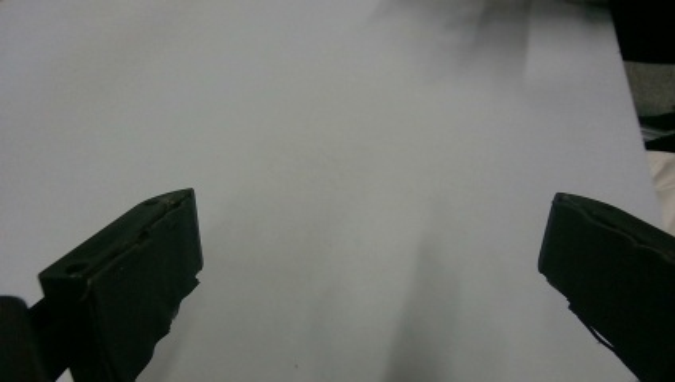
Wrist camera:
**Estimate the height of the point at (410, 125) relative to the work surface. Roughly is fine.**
0 cm

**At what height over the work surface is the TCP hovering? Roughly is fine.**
5 cm

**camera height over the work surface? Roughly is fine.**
15 cm

